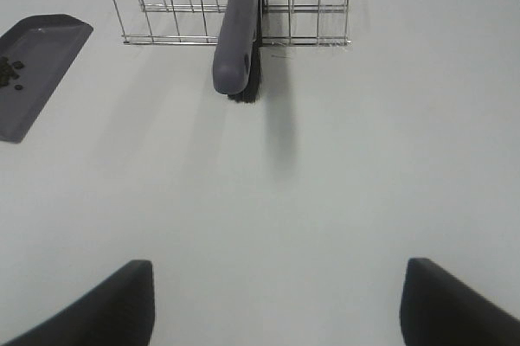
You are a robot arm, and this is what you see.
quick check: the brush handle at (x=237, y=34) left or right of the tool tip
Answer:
left
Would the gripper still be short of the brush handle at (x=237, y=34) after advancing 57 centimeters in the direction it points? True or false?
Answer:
false
